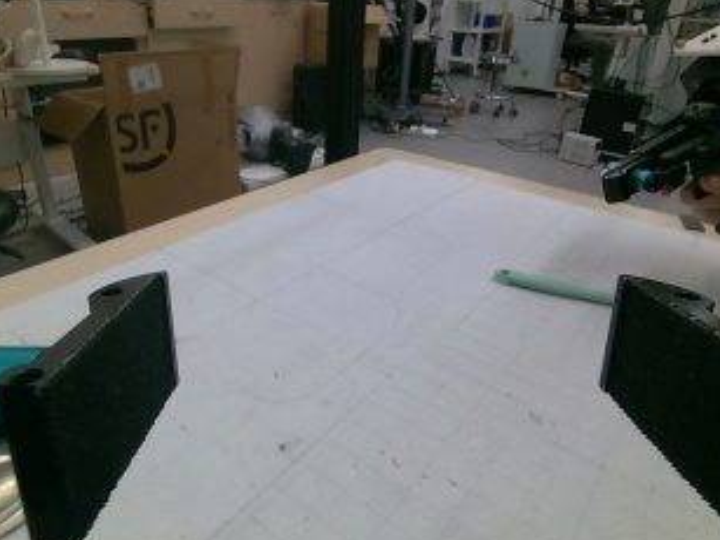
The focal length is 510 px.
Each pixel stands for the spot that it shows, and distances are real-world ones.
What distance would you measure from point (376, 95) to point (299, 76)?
2.414ft

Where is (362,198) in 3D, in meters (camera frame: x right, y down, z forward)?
(0.002, -0.086, 0.611)

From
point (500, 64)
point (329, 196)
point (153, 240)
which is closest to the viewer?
point (153, 240)

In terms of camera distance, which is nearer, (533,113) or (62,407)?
(62,407)

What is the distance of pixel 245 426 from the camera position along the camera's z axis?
0.919 ft

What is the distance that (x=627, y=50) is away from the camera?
3561 mm

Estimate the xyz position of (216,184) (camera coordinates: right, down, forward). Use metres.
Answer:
(-0.551, -0.329, 1.936)

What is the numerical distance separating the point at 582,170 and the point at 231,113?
2.021m

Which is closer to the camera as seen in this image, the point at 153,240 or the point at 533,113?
the point at 153,240

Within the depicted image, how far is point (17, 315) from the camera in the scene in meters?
0.357

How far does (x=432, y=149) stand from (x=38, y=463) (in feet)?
10.693

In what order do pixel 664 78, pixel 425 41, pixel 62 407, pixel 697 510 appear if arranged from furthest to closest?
pixel 425 41 → pixel 664 78 → pixel 697 510 → pixel 62 407

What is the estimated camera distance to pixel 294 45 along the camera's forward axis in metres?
3.195

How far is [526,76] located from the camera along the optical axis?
14.572 ft

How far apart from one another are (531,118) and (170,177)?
9.824ft

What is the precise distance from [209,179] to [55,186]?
2.615 feet

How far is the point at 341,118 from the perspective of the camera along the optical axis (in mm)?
1535

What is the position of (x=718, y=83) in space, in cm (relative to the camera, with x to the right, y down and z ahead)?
(26.6, -13.9, 38.8)

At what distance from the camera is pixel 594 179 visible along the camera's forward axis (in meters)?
2.783

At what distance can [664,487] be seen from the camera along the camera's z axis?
26.5 centimetres

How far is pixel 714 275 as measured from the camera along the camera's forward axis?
0.485 meters

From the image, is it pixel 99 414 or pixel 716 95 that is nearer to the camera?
pixel 99 414

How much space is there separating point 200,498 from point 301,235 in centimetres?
30.4
